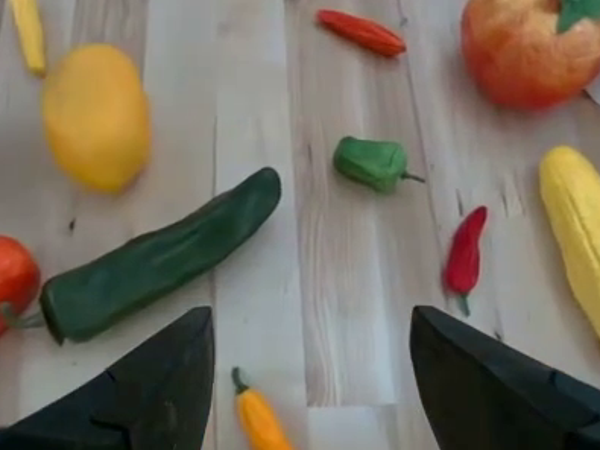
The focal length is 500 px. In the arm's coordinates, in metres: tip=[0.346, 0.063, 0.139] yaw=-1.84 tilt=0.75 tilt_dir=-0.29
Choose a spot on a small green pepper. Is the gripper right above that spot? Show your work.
Small green pepper: at (368, 160)
Spot straight below the gripper: (282, 396)
Gap right in the picture: about 0.044 m
Gap up in the picture: about 0.118 m
Picture right, in the arm's axes = (cos(yaw), sin(yaw)) = (cos(-1.84), sin(-1.84)) = (-0.266, -0.964)
Picture up, in the arm's axes = (-sin(yaw), cos(yaw)) = (0.964, -0.266)
Move = gap right * picture right + gap up * picture up = 0.044 * (-0.266, -0.964) + 0.118 * (0.964, -0.266) = (0.102, -0.074) m
Target = tip + move = (0.346, 0.063) + (0.102, -0.074) = (0.448, -0.011) m
Length of the move = sqrt(0.102^2 + (-0.074)^2) = 0.126 m
Lined up (within 0.02 m)? 0.126 >= 0.02, so no
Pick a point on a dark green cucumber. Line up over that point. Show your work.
Dark green cucumber: at (114, 286)
Spot straight below the gripper: (282, 396)
Gap right in the picture: about -0.077 m
Gap up in the picture: about 0.044 m
Picture right, in the arm's axes = (cos(yaw), sin(yaw)) = (cos(-1.84), sin(-1.84)) = (-0.266, -0.964)
Picture up, in the arm's axes = (-sin(yaw), cos(yaw)) = (0.964, -0.266)
Move = gap right * picture right + gap up * picture up = -0.077 * (-0.266, -0.964) + 0.044 * (0.964, -0.266) = (0.063, 0.063) m
Target = tip + move = (0.346, 0.063) + (0.063, 0.063) = (0.409, 0.126) m
Length of the move = sqrt(0.063^2 + 0.063^2) = 0.089 m
Already lined up (within 0.02 m)? 0.089 >= 0.02, so no
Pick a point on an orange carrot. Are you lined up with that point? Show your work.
Orange carrot: at (357, 29)
Spot straight below the gripper: (282, 396)
Gap right in the picture: about 0.047 m
Gap up in the picture: about 0.217 m
Picture right, in the arm's axes = (cos(yaw), sin(yaw)) = (cos(-1.84), sin(-1.84)) = (-0.266, -0.964)
Picture up, in the arm's axes = (-sin(yaw), cos(yaw)) = (0.964, -0.266)
Move = gap right * picture right + gap up * picture up = 0.047 * (-0.266, -0.964) + 0.217 * (0.964, -0.266) = (0.197, -0.103) m
Target = tip + move = (0.346, 0.063) + (0.197, -0.103) = (0.543, -0.040) m
Length of the move = sqrt(0.197^2 + (-0.103)^2) = 0.222 m
Lined up (within 0.02 m)? 0.222 >= 0.02, so no
